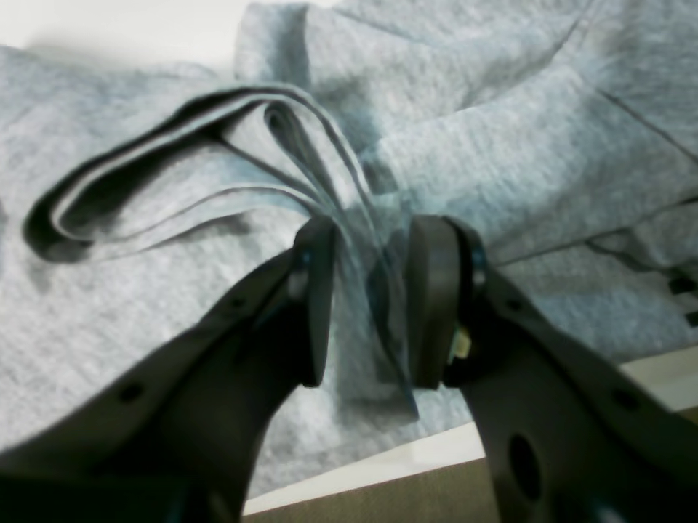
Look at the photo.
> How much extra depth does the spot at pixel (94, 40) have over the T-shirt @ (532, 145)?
2.2 cm.
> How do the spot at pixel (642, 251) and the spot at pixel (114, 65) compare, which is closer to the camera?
The spot at pixel (642, 251).
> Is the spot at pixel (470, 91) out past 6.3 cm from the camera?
Yes.
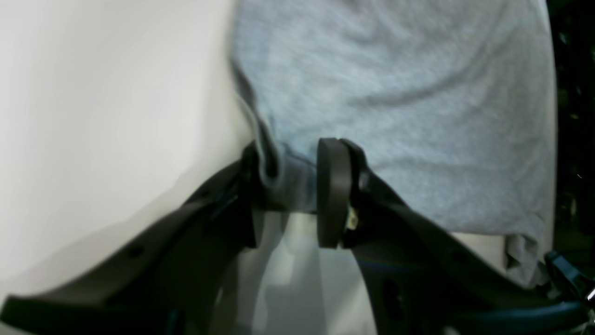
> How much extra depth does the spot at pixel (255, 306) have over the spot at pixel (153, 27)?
3.5 cm.
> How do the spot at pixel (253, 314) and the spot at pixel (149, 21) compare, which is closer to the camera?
The spot at pixel (149, 21).
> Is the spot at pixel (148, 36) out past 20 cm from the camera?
No.
